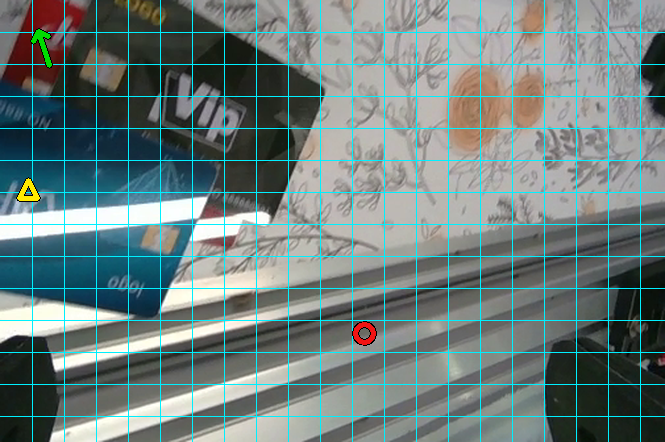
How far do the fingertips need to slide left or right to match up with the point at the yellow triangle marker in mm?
74 millimeters to the left
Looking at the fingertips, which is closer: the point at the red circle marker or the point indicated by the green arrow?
The point indicated by the green arrow
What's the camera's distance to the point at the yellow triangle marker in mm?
152 millimeters
